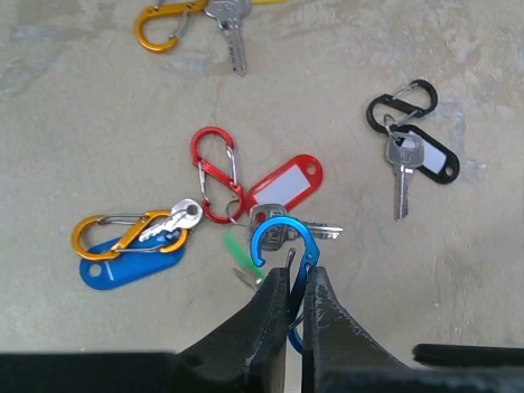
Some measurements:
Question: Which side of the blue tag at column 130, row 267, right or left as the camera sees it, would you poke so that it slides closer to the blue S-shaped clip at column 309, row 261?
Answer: Left.

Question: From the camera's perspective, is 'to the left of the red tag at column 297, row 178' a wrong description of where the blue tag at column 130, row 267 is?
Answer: No.

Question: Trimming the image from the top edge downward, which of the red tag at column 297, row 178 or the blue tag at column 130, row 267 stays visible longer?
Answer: The blue tag.

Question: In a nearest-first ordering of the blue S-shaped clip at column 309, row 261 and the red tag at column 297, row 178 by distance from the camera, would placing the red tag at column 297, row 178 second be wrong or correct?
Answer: Correct.

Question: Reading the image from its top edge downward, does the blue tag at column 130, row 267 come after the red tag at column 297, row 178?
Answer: Yes.

